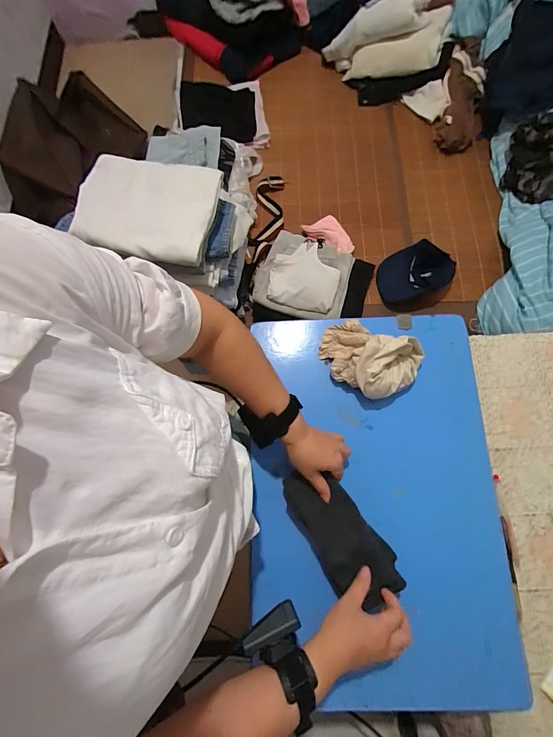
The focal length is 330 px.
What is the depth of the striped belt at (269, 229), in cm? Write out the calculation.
Endpoints: (270, 176), (258, 264)
Actual size ≈ 28.5 cm
Size in the image = √((270 - 258)² + (264 - 176)²) = 89 px
Distance from the camera = focal length · actual size / size in the image = 330 · 28.5 / 89 = 105.7 cm
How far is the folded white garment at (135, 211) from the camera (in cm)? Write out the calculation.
Endpoints: (79, 189), (213, 220)
Actual size ≈ 28.9 cm
Size in the image = √((213 - 79)² + (220 - 189)²) = 138 px
Distance from the camera = focal length · actual size / size in the image = 330 · 28.9 / 138 = 69.1 cm
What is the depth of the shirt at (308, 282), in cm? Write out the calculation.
Endpoints: (271, 267), (339, 284)
Actual size ≈ 19.8 cm
Size in the image = √((339 - 271)² + (284 - 267)²) = 70 px
Distance from the camera = focal length · actual size / size in the image = 330 · 19.8 / 70 = 93.3 cm
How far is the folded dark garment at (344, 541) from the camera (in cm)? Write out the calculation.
Endpoints: (283, 480), (383, 607)
Actual size ≈ 23.9 cm
Size in the image = √((383 - 283)² + (607 - 480)²) = 162 px
Distance from the camera = focal length · actual size / size in the image = 330 · 23.9 / 162 = 48.7 cm
